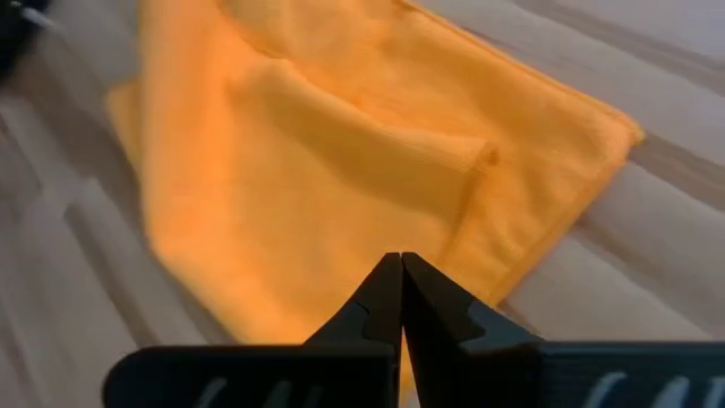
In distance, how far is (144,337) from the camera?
0.781 feet

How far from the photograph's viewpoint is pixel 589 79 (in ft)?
0.584

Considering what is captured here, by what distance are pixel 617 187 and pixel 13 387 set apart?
0.415 m

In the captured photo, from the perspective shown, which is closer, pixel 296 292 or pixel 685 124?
pixel 685 124

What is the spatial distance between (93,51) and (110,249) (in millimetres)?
191

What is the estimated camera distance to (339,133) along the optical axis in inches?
8.38

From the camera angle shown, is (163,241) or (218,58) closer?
(163,241)

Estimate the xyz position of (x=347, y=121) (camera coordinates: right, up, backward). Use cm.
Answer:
(-1.3, 4.7, -20.9)

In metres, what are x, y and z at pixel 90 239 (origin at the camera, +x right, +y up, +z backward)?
(-0.212, -0.027, -0.275)

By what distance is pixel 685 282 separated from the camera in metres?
0.149

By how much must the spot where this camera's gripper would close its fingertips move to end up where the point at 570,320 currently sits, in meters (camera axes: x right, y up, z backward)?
(0.078, -0.032, -0.051)

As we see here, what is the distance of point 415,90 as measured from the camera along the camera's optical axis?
0.208 m

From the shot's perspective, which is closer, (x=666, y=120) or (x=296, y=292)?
(x=666, y=120)

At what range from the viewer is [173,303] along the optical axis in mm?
235

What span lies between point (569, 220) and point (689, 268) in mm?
48

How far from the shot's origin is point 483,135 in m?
0.189

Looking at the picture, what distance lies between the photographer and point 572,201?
0.554 feet

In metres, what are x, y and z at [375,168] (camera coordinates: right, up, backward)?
(0.003, 0.020, -0.204)

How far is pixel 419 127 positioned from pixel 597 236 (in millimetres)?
101

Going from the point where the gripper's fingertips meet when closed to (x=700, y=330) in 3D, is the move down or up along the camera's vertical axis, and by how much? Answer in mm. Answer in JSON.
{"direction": "down", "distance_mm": 32}

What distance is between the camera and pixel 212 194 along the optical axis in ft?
0.781

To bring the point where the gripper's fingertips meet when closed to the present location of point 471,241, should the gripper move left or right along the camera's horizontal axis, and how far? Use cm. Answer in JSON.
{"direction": "right", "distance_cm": 4.0}

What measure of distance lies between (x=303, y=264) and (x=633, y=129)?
0.586 feet

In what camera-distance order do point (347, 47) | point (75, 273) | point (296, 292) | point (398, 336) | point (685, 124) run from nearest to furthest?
point (398, 336) → point (685, 124) → point (296, 292) → point (347, 47) → point (75, 273)

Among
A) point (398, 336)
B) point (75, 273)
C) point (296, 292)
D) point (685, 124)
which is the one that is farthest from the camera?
point (75, 273)

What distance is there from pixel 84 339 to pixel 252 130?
0.190 m

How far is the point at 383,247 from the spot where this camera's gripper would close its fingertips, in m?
0.086
